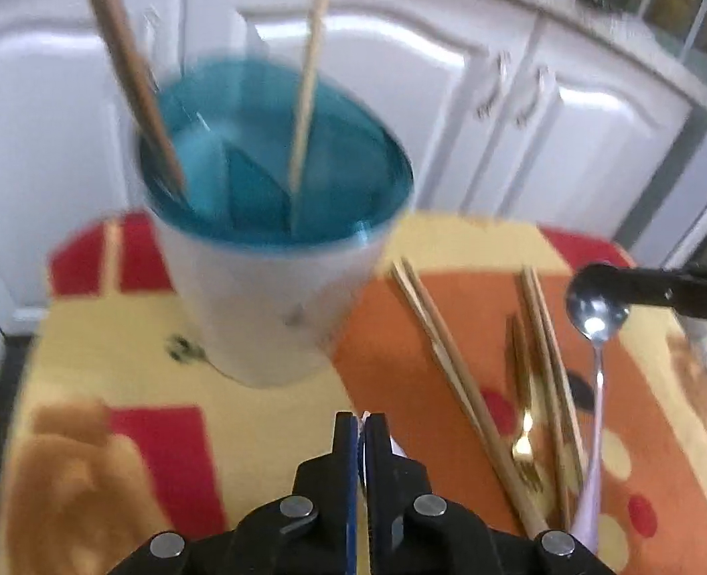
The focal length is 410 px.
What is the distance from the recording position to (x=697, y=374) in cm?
30.9

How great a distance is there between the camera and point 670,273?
171 mm

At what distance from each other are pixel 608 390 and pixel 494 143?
0.44 metres

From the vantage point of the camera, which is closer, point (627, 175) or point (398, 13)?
point (398, 13)

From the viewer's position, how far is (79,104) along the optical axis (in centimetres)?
39.8

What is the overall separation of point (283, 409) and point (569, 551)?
6.99 inches

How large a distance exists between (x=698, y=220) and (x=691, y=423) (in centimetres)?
62.2

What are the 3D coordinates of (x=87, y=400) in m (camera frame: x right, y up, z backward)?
(-0.151, -0.060, -0.192)

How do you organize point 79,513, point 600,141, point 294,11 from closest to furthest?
point 79,513 < point 294,11 < point 600,141

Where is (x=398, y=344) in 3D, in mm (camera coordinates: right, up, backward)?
(29, -36, -263)

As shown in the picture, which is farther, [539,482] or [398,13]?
[398,13]

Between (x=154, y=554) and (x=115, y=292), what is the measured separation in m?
0.23

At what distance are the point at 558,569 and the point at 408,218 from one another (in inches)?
12.72

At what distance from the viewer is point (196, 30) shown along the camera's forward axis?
0.38 metres

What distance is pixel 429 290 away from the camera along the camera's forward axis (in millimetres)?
302

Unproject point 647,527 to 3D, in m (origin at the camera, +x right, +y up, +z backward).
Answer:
(0.203, -0.157, -0.192)

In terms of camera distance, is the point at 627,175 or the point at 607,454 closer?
the point at 607,454

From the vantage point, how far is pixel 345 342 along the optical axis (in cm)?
25.6

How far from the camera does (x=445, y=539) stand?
0.212 feet

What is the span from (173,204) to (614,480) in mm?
299

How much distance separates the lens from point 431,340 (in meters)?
0.27

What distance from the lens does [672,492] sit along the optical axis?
8.41 inches

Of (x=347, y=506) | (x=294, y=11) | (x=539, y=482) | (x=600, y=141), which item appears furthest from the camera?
(x=600, y=141)
